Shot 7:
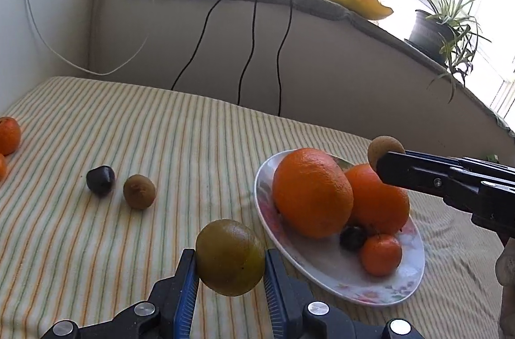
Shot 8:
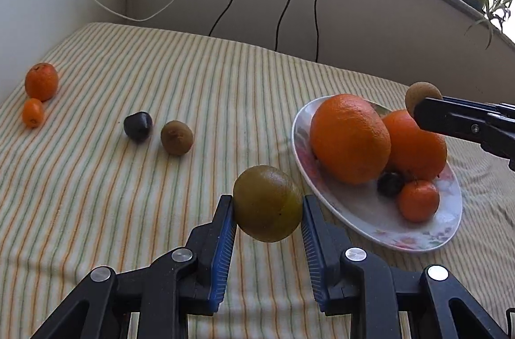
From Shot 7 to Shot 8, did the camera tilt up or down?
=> down
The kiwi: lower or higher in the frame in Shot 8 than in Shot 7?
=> higher
